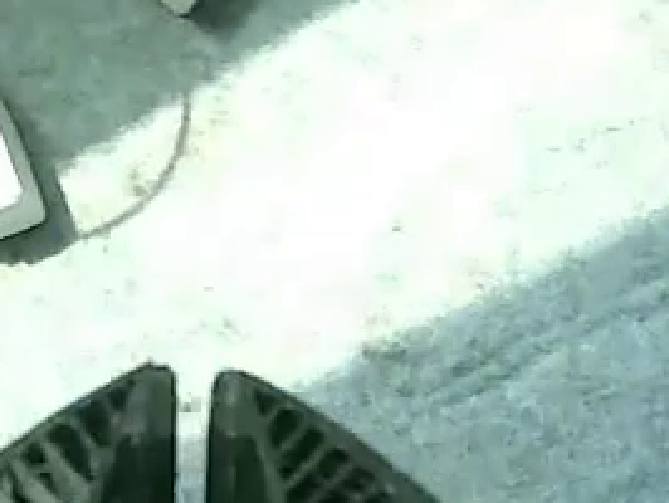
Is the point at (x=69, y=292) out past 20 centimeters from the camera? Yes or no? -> yes
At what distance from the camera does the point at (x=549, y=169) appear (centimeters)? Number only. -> 32.9
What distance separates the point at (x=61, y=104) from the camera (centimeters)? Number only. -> 36.0
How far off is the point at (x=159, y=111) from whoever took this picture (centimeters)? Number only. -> 35.3
